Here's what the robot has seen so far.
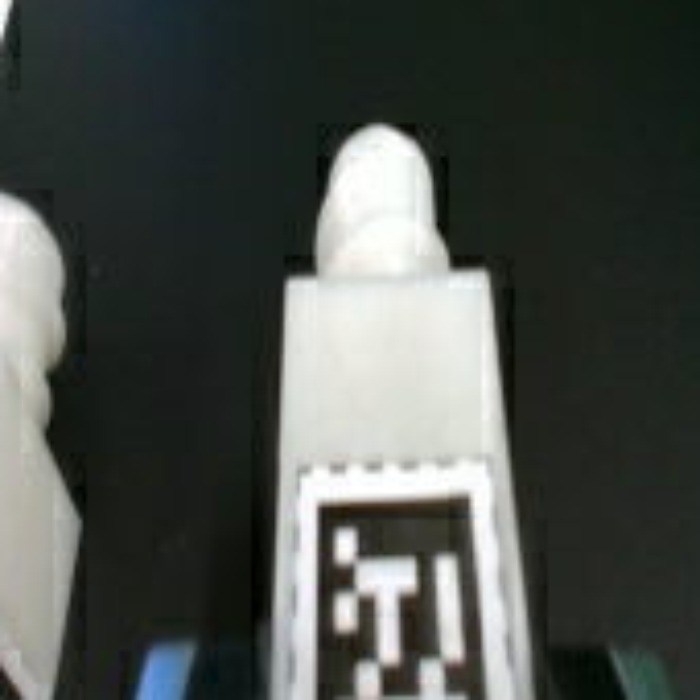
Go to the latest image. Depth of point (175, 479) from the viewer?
Approximately 12.5 cm.
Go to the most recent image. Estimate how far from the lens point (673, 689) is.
Approximately 10.4 cm.
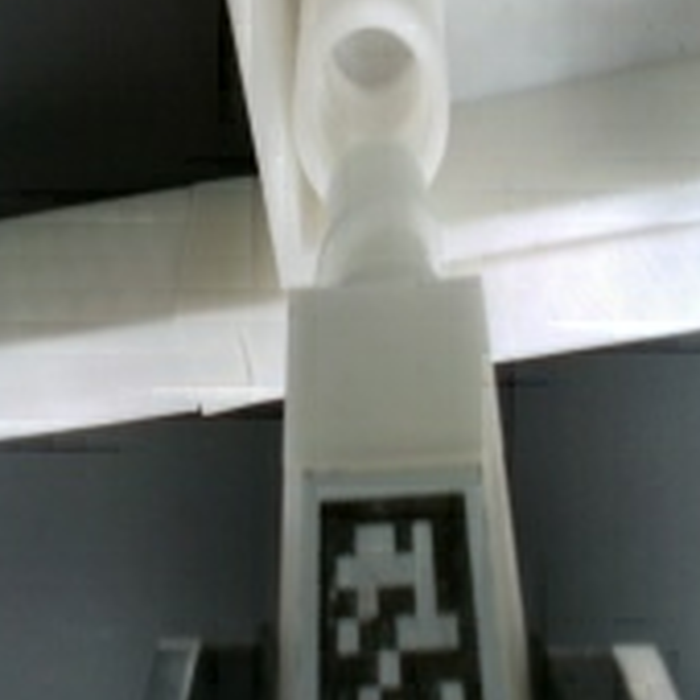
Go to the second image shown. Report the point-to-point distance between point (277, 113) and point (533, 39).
Approximately 6.5 cm.
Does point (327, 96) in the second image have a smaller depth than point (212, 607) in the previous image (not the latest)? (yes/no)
No.
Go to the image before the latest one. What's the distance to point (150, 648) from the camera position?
Approximately 11.3 cm.
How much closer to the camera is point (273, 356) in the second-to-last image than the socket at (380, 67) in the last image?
2.2 cm.
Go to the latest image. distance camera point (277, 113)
Approximately 14.4 cm.
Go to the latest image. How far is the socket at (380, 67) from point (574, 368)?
Approximately 10.0 cm.
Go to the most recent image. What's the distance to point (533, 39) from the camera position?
Approximately 16.1 cm.
